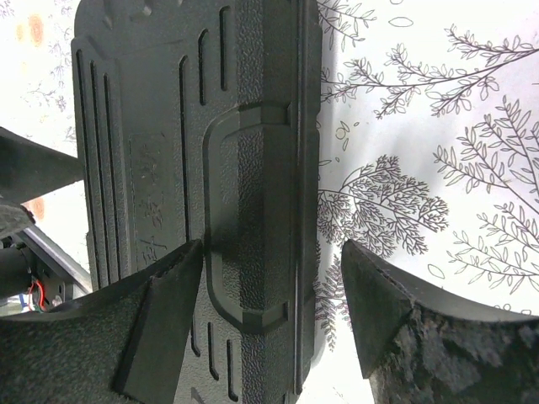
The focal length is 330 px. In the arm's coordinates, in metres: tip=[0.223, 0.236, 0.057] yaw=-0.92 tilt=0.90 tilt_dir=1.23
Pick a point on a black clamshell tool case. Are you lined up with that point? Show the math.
Black clamshell tool case: pixel (197, 92)
Where the gripper would land if lowered vertically: (270, 246)
Error right in the picture ≈ -0.026 m
Error up in the picture ≈ 0.068 m
Picture right, in the arm's axes = (cos(yaw), sin(yaw)) = (cos(-0.92), sin(-0.92)) = (0.606, -0.796)
Picture up, in the arm's axes = (-sin(yaw), cos(yaw)) = (0.796, 0.606)
Move = error right · picture right + error up · picture up = -0.026 · (0.606, -0.796) + 0.068 · (0.796, 0.606) = (0.038, 0.062) m
Goal = tip + move = (0.223, 0.236) + (0.038, 0.062) = (0.261, 0.298) m
Distance to move = √(0.038² + 0.062²) = 0.073 m
Lined up (within 0.02 m)? 0.073 ≥ 0.02, so no
